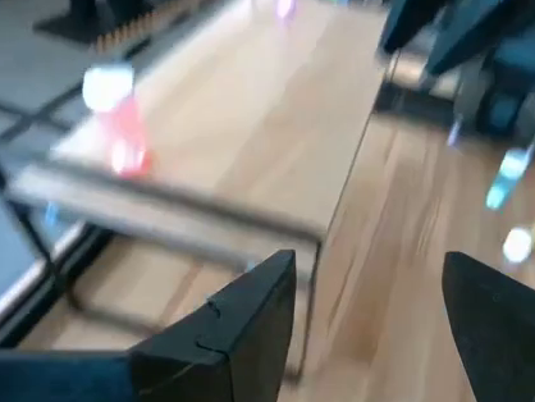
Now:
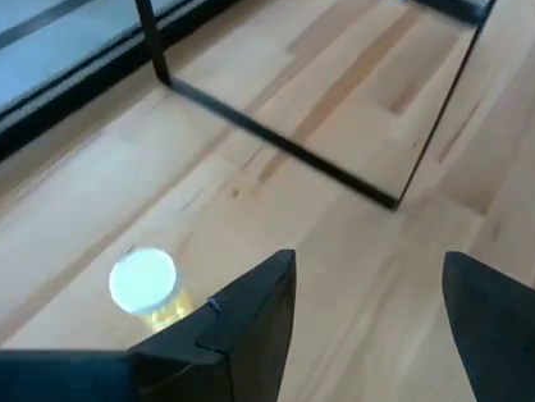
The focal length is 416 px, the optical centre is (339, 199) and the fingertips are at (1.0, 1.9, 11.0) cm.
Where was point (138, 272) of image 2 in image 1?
out of view
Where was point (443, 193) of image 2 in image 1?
[335, 356]
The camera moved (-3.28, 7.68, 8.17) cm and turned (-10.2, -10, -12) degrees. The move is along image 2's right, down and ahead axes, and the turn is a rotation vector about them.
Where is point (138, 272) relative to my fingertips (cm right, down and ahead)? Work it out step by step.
Match in image 1: out of view, so can't triangulate
Depth by eye ≈ 17.0 cm
Right of the camera = (x - centre x) × depth / focal length = (138 - 339) × 17.0 / 416 = -8.2 cm
Down from the camera = (y - centre y) × depth / focal length = (272 - 199) × 17.0 / 416 = 3.0 cm
Offset = (right, down, depth) - fingertips = (-8.2, 3.0, 17.0) - (1.0, 1.9, 11.0) = (-9.2, 1.1, 6.0) cm
Between the fingers? no
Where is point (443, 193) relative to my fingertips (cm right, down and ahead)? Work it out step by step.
Match in image 1: (335, 356)
Lens distortion: small
Without the rotation = (335, 356) rotated by (10.2, 10, 12) degrees = (382, 280)
Disparity in y = 280 - 193 = 87 px
Pixels from centre = 280 - 199 = 81 px
Depth = (focal length × move down - pixels from centre × move ahead) / disparity = (416 × 7.68 - 81 × 8.17) / 87 = (3194.88 - 661.77) / 87 = 2533.11 / 87 = 29.1 cm
Right of the camera = (x - centre x) × depth / focal length = (443 - 339) × 29.1 / 416 = 7.3 cm
Down from the camera = (y - centre y) × depth / focal length = (193 - 199) × 29.1 / 416 = -0.4 cm
Offset = (right, down, depth) - fingertips = (7.3, -0.4, 29.1) - (1.0, 1.9, 11.0) = (6.3, -2.3, 18.1) cm
Between the fingers? no
